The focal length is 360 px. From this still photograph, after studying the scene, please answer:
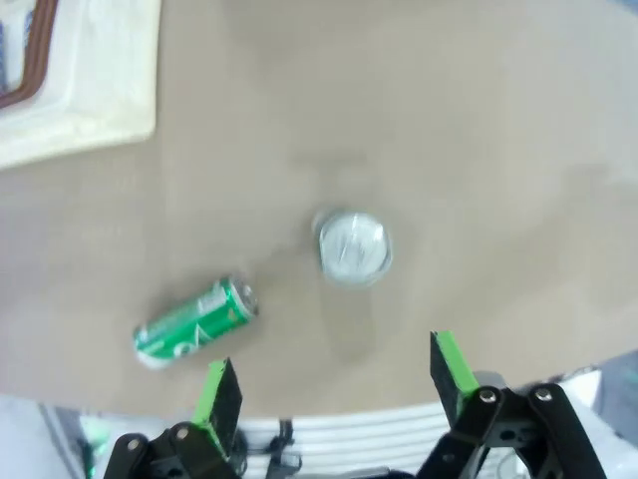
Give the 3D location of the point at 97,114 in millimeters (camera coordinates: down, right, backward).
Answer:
(-112, -182, -252)

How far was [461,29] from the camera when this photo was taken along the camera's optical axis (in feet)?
1.205

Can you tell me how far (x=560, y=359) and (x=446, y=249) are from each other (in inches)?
11.66

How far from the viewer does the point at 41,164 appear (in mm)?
313

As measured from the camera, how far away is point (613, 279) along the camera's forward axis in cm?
45.5

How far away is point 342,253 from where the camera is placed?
0.373m

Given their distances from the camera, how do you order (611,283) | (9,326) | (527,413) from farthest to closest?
(611,283), (9,326), (527,413)

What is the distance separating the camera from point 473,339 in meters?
0.416

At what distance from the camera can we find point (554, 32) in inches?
15.18

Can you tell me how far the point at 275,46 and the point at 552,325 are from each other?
1.698 feet

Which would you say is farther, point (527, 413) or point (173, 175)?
point (173, 175)

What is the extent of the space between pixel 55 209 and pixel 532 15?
0.670m

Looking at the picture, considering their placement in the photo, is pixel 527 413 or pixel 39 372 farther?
pixel 39 372

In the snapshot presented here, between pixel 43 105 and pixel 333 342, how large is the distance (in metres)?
0.349

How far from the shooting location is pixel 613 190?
1.418 feet

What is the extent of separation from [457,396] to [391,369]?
0.313m

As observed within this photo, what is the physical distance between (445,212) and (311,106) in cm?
18.7

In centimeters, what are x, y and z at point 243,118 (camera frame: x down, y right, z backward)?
(-13.0, -7.0, -34.5)

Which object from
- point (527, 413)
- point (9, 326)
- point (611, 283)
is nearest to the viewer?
point (527, 413)

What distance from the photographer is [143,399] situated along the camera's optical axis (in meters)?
0.363

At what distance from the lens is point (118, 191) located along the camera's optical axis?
333mm

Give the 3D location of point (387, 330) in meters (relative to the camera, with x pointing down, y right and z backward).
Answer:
(0.094, 0.084, -0.396)

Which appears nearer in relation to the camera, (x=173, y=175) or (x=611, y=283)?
(x=173, y=175)
